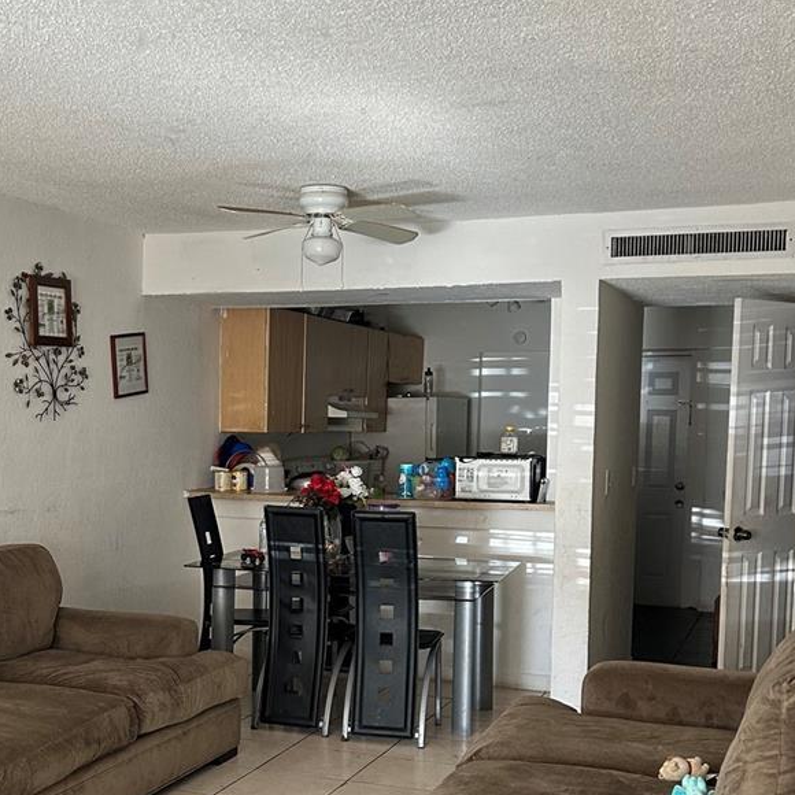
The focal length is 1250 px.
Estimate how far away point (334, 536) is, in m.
6.090
